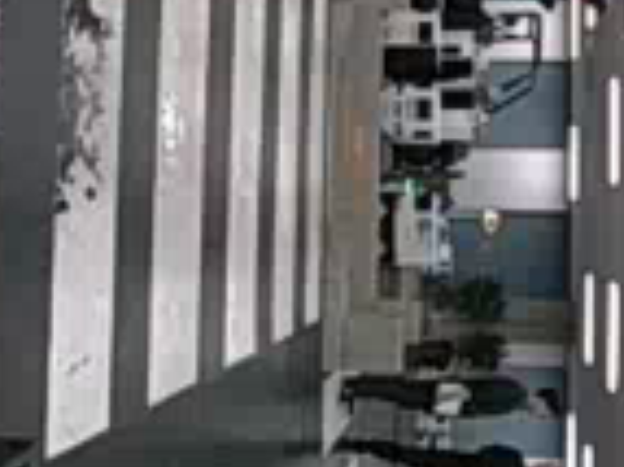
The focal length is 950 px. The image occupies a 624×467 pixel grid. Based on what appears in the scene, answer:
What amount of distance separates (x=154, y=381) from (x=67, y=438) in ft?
2.218

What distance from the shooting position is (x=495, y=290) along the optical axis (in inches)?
512.05

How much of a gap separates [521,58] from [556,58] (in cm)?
49.4

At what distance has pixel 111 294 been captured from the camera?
2845 millimetres

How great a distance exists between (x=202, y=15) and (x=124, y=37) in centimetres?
80.7

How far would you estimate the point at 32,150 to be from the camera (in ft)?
7.645

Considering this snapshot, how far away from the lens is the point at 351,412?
26.911 ft

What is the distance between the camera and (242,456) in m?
4.476

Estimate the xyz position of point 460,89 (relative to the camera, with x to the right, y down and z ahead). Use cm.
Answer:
(159.4, -154.2, 995.2)

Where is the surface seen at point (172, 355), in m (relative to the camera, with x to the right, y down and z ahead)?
(-0.481, 0.424, 3.415)

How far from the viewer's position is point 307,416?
608.5 centimetres

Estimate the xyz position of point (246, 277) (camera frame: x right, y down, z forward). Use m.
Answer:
(-0.290, 0.194, 4.432)

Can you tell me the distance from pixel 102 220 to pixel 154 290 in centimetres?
52.5

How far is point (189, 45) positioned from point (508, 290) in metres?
10.067

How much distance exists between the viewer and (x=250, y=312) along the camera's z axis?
180.45 inches

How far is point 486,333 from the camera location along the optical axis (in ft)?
42.983

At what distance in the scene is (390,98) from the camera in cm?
932.8
